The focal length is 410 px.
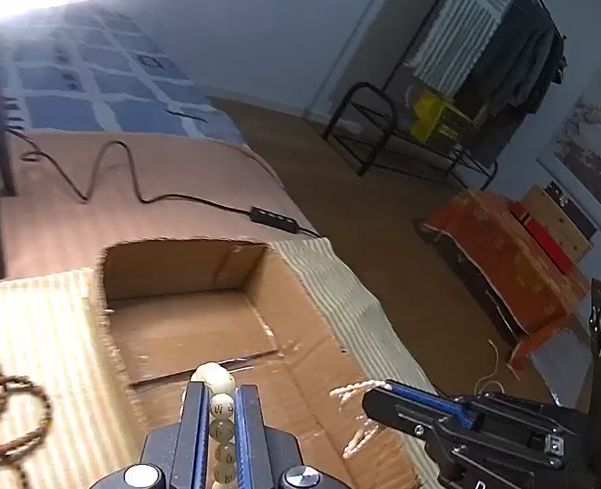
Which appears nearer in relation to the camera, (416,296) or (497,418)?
(497,418)

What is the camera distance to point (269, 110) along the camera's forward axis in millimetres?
2049

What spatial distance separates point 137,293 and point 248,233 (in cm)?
20.1

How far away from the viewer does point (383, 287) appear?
128.4 centimetres

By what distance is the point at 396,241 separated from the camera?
1591 millimetres

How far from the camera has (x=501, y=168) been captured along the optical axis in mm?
3054

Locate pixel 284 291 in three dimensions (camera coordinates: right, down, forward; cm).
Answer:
(-1.4, 4.2, 36.9)

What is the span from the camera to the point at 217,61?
1.713 metres

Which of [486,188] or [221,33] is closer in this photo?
[221,33]

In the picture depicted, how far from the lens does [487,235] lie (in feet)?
5.119

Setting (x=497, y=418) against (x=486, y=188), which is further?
(x=486, y=188)

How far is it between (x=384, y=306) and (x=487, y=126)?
169.8 centimetres

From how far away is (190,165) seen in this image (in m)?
0.556

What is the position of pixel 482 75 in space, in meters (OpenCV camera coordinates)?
(1.040, -0.938, 2.000)

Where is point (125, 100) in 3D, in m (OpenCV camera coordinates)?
(-0.297, -0.264, 0.654)

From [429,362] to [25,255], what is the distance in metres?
1.082

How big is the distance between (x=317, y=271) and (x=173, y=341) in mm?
227

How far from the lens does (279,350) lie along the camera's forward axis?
14.41 inches

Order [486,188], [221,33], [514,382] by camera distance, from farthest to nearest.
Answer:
[486,188] → [221,33] → [514,382]

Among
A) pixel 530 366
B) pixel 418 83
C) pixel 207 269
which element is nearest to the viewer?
pixel 207 269

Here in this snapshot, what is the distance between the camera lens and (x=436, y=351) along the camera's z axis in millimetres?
1178

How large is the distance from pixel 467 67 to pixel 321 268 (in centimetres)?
196.8

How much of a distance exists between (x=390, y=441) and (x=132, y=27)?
131.2cm
